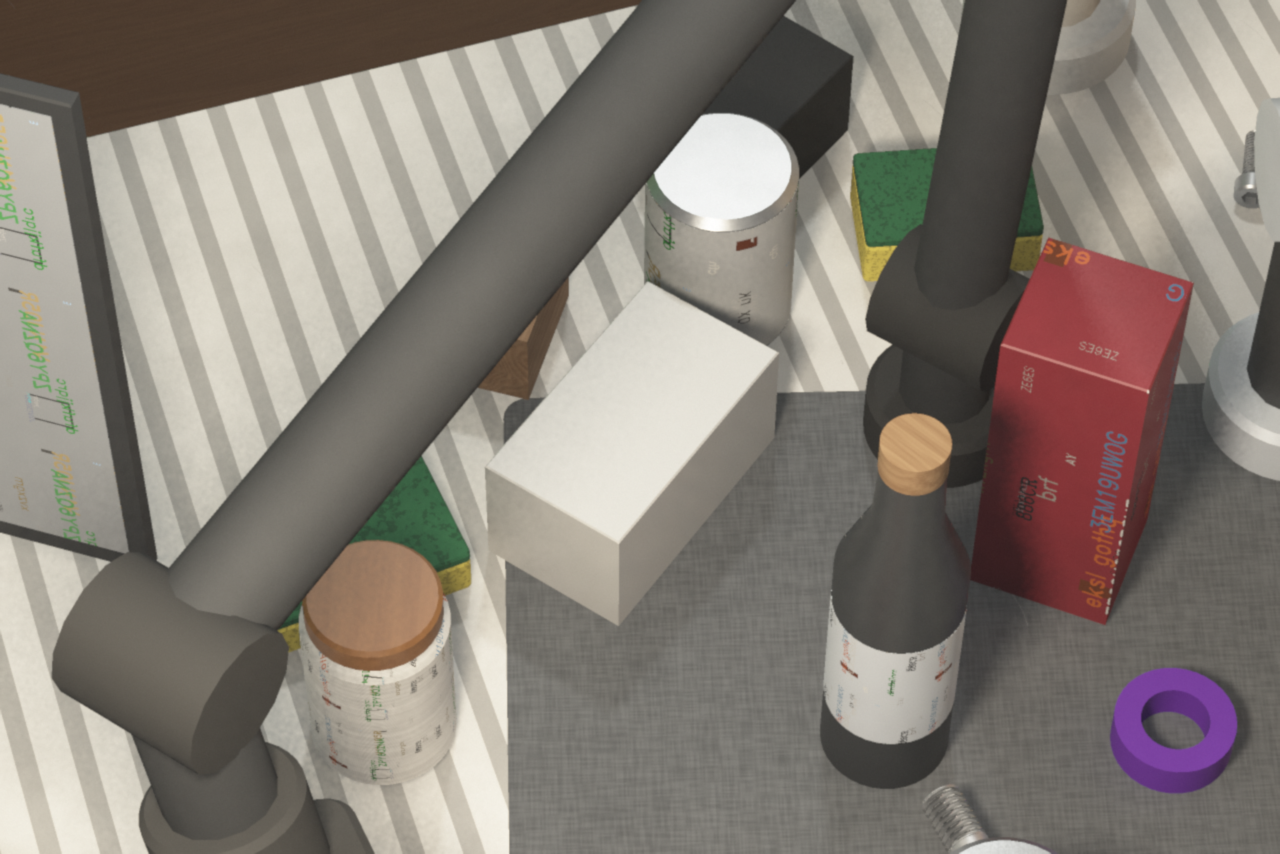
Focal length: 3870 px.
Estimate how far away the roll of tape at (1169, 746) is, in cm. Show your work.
Real size: about 6.0 cm
Endpoints: (1161, 791), (1185, 669)
Size in the image = sqrt((1185 - 1161)^2 + (791 - 669)^2) = 124 px
Depth = focal length * real size / size in the image = 3870 * 6.0 / 124 = 187.3 cm
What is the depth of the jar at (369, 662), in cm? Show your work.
Real size: about 6.6 cm
Endpoints: (303, 667), (452, 658)
Size in the image = sqrt((452 - 303)^2 + (667 - 658)^2) = 149 px
Depth = focal length * real size / size in the image = 3870 * 6.6 / 149 = 171.4 cm
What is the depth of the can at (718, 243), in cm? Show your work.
Real size: about 9.9 cm
Endpoints: (714, 317), (726, 113)
Size in the image = sqrt((726 - 714)^2 + (317 - 113)^2) = 204 px
Depth = focal length * real size / size in the image = 3870 * 9.9 / 204 = 187.8 cm
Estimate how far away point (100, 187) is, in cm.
199.0
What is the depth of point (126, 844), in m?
1.762
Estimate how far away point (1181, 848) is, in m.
1.764
